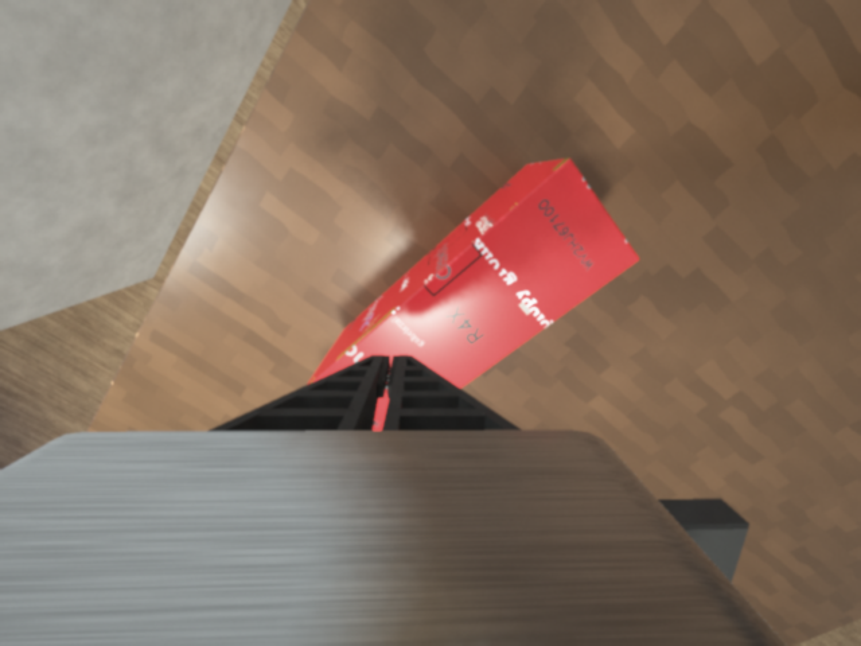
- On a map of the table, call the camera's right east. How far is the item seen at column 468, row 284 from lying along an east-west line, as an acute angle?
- 42°
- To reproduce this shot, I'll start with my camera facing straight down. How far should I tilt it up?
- 23°
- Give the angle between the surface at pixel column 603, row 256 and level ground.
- 0°
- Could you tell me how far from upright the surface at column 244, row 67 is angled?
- 0°
